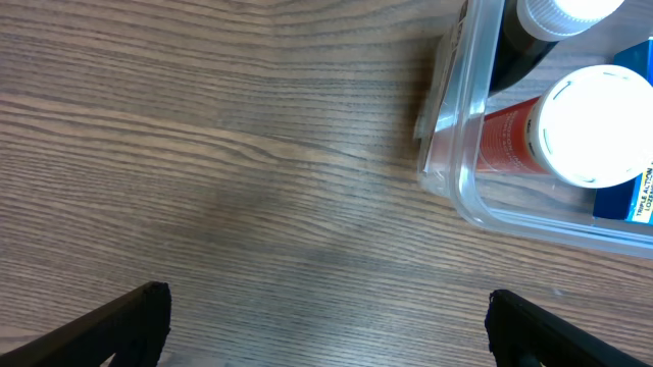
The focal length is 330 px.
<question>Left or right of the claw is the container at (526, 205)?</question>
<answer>Right</answer>
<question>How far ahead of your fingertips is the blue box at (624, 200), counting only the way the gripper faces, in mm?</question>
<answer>About 106 mm</answer>
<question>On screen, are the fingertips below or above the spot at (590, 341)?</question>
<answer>Above</answer>
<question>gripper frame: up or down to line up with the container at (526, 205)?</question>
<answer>Down</answer>
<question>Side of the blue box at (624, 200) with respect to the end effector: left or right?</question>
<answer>Right</answer>
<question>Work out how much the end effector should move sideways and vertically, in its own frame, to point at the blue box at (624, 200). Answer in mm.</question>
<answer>182 mm to the right; 25 mm down</answer>
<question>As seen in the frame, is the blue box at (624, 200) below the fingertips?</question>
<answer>No</answer>
